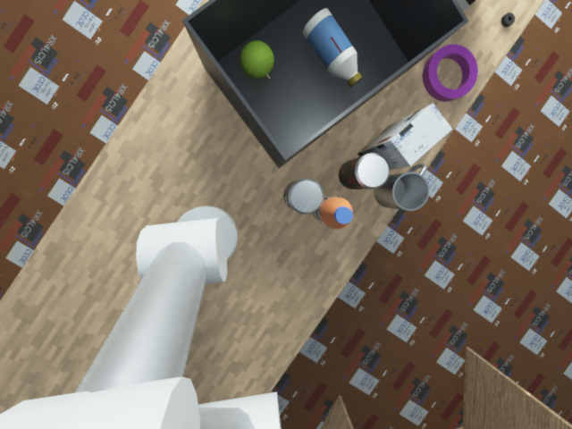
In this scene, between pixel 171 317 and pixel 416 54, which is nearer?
pixel 171 317

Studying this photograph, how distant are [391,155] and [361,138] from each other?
0.143 meters

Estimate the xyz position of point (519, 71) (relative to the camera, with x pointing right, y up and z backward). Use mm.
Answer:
(1095, 672, -1318)

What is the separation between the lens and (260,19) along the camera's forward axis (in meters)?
0.557

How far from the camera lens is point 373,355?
1.372 m

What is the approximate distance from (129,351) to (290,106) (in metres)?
0.534

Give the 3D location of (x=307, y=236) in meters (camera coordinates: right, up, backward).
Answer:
(0.050, -0.050, -0.643)

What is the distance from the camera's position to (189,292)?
12.74 inches

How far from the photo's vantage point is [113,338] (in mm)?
247

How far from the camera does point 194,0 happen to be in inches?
46.04

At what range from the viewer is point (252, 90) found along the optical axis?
603mm

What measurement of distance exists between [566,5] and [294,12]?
1.571 m

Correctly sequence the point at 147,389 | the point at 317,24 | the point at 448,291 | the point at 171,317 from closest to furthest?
the point at 147,389
the point at 171,317
the point at 317,24
the point at 448,291

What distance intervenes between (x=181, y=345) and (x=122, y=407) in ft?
0.297

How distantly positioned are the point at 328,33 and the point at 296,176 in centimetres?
28.5

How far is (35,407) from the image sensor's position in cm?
18.4

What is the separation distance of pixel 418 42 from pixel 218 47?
1.315 feet

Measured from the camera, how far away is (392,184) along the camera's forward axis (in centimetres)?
56.0

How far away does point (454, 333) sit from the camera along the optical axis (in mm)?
1401

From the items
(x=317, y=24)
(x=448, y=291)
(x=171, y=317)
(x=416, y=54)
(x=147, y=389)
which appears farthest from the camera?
(x=448, y=291)

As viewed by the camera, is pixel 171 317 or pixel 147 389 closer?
pixel 147 389

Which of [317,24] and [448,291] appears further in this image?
[448,291]

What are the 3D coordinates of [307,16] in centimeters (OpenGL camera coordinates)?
(4.7, 42.2, -60.0)
